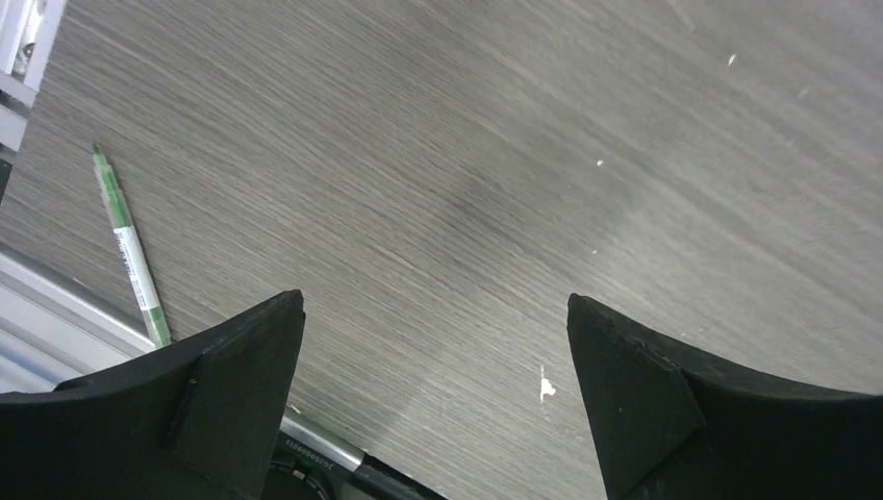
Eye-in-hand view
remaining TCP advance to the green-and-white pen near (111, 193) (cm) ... 9.8
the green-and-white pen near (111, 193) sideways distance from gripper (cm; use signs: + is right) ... -17.6
